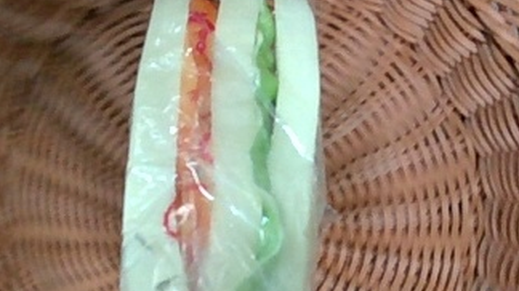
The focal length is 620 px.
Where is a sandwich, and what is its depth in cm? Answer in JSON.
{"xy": [218, 231], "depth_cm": 13.2}
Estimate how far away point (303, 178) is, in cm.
13.8
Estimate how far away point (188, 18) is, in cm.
14.8
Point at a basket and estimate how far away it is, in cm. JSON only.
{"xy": [462, 183], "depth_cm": 26.2}
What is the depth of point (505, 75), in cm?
22.0
